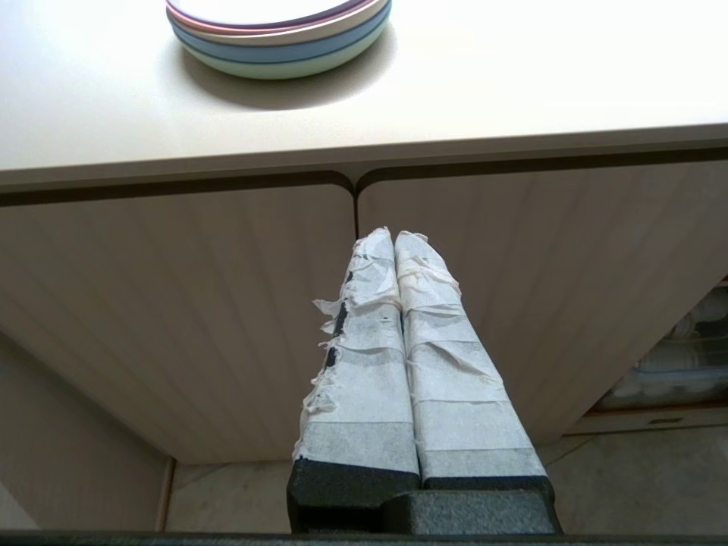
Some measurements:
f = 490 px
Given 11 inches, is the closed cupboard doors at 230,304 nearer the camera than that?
No.

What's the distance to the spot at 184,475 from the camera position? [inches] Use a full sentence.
The spot at 184,475 appears at a camera distance of 41.9 inches.

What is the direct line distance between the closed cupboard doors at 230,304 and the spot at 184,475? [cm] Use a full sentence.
Measured in 3D, the distance from the closed cupboard doors at 230,304 to the spot at 184,475 is 72.8 centimeters.

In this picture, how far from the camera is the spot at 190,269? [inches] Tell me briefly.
The spot at 190,269 sits 18.3 inches from the camera.

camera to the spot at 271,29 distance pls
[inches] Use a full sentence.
The range from the camera to the spot at 271,29 is 13.8 inches.

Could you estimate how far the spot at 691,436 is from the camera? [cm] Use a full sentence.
Looking through the camera, the spot at 691,436 is about 110.2 centimeters away.

